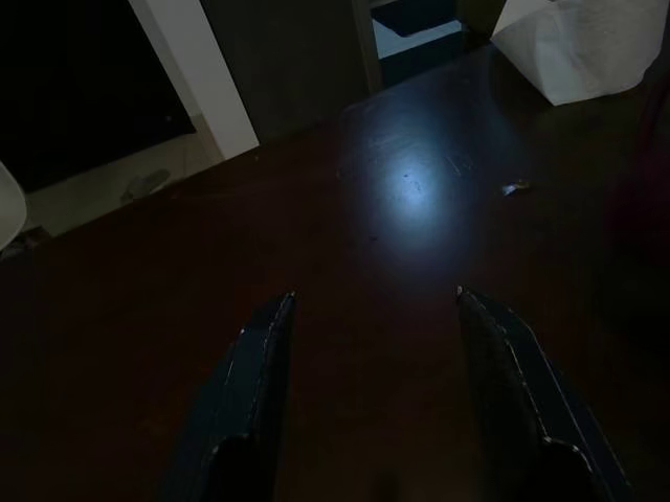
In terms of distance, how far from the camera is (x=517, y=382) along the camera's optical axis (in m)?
0.077

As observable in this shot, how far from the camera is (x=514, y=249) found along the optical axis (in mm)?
271

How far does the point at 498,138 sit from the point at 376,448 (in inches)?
10.74

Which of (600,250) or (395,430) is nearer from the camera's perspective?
(395,430)

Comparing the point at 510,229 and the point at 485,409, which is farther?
the point at 510,229

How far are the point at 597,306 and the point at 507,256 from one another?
0.058 m

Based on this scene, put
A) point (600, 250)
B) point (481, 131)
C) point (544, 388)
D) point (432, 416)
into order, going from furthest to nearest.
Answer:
point (481, 131) → point (600, 250) → point (432, 416) → point (544, 388)

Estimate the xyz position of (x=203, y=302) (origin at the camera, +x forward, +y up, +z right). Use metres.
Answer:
(0.312, -0.038, -0.098)

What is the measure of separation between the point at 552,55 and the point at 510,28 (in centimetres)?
7.4

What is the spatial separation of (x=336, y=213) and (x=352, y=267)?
0.064 meters

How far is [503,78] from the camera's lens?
17.15 inches

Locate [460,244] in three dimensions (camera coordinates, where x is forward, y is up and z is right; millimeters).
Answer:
(288, 4, 81)

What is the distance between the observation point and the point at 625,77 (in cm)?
36.9

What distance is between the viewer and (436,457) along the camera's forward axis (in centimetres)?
19.6

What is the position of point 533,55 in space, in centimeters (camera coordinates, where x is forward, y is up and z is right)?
(41.2, 18.7, 18.7)

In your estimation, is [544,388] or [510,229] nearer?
[544,388]

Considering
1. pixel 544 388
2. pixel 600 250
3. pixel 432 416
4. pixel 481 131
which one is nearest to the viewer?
pixel 544 388

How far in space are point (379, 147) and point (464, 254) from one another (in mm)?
161

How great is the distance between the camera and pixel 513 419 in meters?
0.077

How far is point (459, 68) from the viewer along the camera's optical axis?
0.475m

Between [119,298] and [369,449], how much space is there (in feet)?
0.780

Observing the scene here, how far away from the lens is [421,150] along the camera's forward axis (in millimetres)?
380

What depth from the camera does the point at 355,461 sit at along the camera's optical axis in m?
0.204
